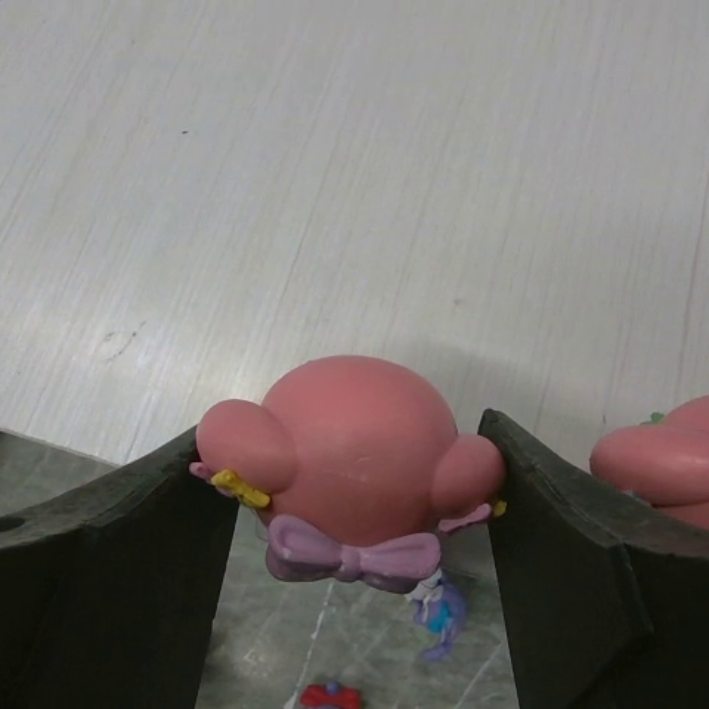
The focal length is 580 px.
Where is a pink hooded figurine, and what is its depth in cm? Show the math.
Position in the image: (352, 461)
Edge pixels: (268, 392), (438, 566)
Span in the image = √((438 - 268)² + (566 - 392)²) = 243 px
Actual span ≈ 4.6 cm
Distance from the camera = focal length · actual span / span in the image = 580 · 4.6 / 243 = 11.0 cm
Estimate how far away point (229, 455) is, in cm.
10.5
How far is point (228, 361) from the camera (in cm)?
15.9
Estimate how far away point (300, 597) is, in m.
0.466
